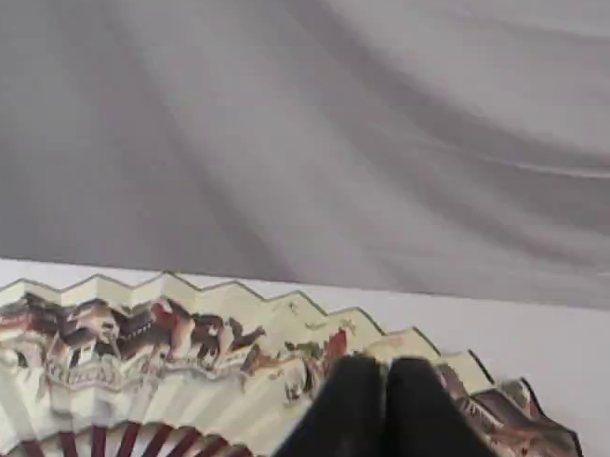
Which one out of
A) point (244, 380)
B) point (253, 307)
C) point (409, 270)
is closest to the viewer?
point (244, 380)

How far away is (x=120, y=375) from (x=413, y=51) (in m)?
0.936

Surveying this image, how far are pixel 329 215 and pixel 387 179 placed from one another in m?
0.126

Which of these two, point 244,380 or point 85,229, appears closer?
point 244,380

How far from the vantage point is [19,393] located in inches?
23.21

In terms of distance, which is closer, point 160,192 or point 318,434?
point 318,434

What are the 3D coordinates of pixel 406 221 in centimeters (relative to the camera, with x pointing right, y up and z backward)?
(18.7, 1.3, -153.5)

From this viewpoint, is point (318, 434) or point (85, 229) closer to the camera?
point (318, 434)

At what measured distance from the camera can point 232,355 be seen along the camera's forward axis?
636mm

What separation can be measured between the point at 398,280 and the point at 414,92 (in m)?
0.369

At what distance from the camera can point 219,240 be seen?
5.144 ft

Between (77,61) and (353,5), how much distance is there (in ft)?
1.534

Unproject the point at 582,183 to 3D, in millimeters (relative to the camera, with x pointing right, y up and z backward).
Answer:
(500, 81, -1480)

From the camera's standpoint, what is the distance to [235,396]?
23.28 inches

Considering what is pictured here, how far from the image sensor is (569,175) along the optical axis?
1474 millimetres

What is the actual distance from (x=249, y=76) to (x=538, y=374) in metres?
0.911

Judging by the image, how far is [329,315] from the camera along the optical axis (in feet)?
2.302

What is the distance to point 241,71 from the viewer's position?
1429mm

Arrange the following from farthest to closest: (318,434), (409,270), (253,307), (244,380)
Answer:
(409,270)
(253,307)
(244,380)
(318,434)

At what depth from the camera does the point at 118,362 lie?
624 mm

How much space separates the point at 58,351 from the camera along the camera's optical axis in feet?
2.074

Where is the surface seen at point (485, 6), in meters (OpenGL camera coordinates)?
(0.296, 0.365, -1.353)

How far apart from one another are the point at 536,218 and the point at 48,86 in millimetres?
881
